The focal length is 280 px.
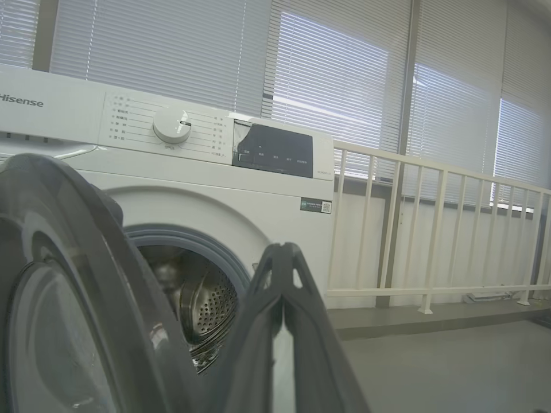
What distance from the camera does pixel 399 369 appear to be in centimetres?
117.0

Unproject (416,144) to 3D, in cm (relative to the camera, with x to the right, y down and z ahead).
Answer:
(80.7, -35.6, 159.4)

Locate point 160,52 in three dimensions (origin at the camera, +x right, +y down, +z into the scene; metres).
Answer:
(-0.462, -0.623, 1.146)

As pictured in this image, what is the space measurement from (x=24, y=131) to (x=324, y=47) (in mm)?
1358

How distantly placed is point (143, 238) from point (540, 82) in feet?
9.001

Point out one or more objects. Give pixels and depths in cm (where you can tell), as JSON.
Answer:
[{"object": "round glossy black door", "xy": [37, 257]}, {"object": "control panel", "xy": [163, 127], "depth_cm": 41.2}]

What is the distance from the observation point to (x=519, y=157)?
1860mm

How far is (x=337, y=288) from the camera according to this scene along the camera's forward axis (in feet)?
4.891

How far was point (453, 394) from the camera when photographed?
1016 mm

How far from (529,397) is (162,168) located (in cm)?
147.9

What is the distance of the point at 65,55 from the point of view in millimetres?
1048

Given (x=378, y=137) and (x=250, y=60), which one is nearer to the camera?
(x=250, y=60)

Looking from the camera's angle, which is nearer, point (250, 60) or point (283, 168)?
point (283, 168)

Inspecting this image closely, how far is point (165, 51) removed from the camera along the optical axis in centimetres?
114.9

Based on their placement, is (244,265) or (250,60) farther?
(250,60)

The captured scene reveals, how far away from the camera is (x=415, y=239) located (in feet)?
4.974

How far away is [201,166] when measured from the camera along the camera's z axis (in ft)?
1.457

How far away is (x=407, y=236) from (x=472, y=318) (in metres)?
0.655
